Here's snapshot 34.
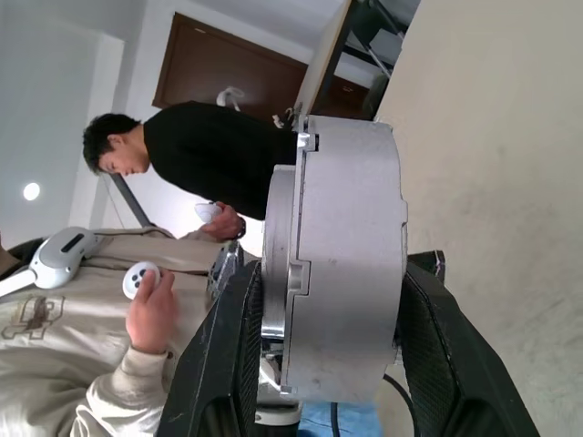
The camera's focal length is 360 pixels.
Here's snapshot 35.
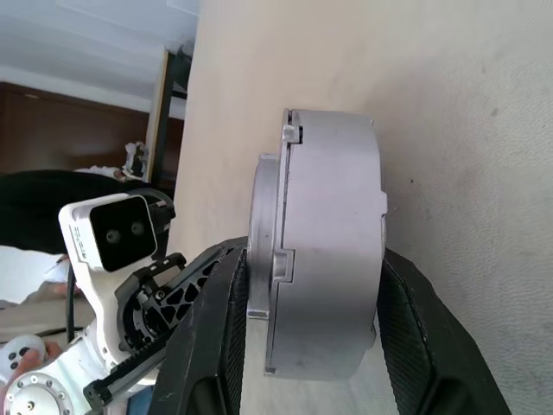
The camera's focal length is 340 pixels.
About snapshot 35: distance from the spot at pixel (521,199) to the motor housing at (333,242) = 2.2 in
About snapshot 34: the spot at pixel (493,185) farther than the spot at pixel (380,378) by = 7.3 in
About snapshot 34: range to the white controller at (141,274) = 21.8 in
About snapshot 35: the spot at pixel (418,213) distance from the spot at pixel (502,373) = 2.1 in
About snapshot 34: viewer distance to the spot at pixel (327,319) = 3.3 in
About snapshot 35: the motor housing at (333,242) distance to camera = 3.1 in
